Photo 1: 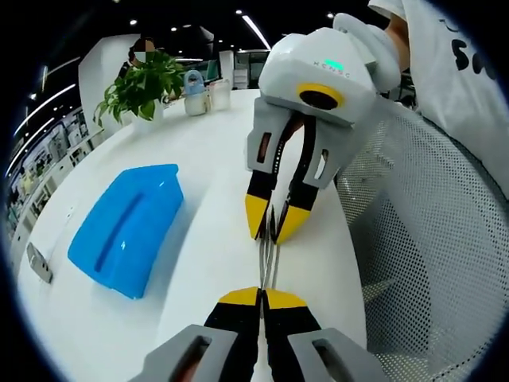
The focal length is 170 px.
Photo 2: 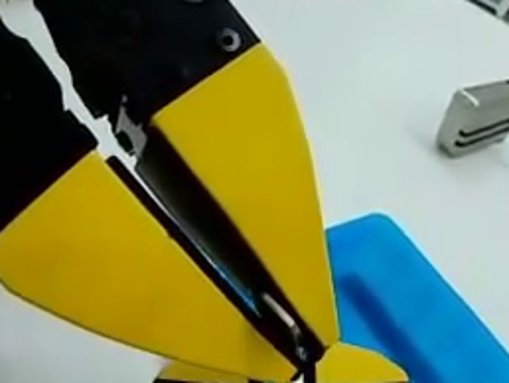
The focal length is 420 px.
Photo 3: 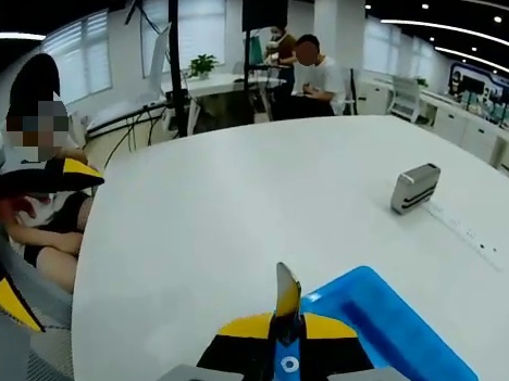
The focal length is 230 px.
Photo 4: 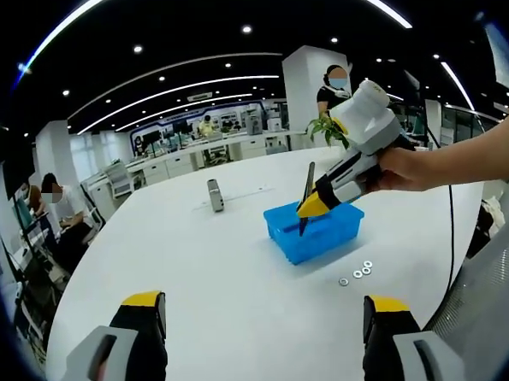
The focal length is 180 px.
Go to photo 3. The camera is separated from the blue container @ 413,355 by 5.0 in.
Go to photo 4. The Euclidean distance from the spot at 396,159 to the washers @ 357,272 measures 7.3 in.
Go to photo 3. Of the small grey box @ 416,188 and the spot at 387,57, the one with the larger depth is the spot at 387,57.
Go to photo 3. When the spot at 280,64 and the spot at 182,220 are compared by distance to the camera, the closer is the spot at 182,220.
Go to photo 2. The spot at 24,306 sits 8.7 in from the camera.
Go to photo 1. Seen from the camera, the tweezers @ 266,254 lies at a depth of 6.5 in.
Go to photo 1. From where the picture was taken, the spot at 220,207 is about 8.4 in away.
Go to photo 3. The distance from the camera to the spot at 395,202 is 12.7 in.
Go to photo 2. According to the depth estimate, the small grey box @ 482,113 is 14.1 in from the camera.
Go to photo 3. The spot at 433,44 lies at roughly 139.7 in from the camera.
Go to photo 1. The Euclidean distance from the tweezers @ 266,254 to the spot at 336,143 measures 4.9 in.
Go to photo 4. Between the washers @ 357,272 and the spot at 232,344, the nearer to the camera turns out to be the spot at 232,344.
